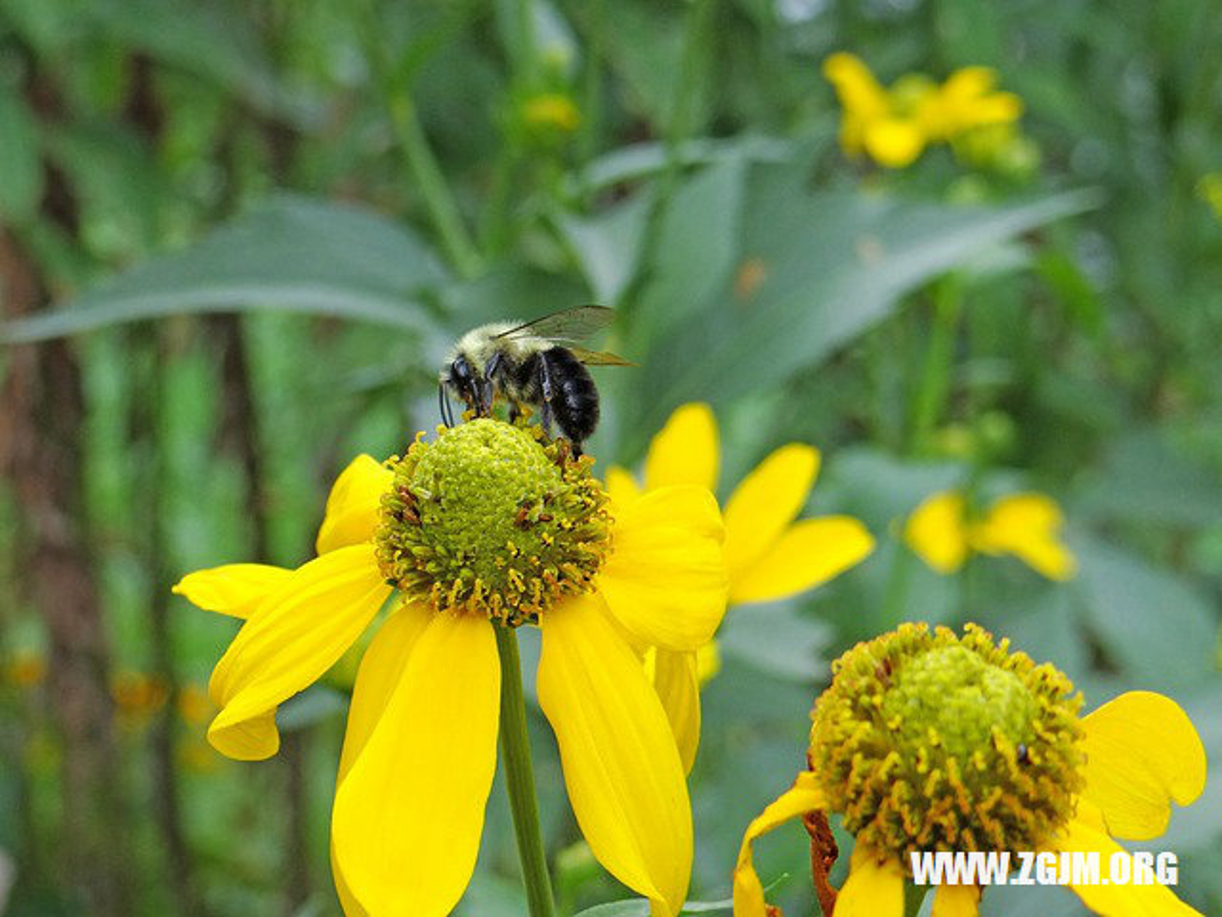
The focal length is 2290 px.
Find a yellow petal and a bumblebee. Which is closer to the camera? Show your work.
Yellow petal: pixel (291, 646), depth ≈ 15.4 cm
Bumblebee: pixel (531, 369), depth ≈ 19.1 cm
Depths: 15.4 < 19.1
Closer to the camera: yellow petal
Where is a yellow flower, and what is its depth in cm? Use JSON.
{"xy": [749, 537], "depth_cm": 19.6}
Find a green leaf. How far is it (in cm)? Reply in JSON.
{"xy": [820, 281], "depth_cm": 26.2}
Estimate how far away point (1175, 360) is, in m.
0.388
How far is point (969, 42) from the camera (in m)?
0.333
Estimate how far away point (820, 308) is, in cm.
25.8
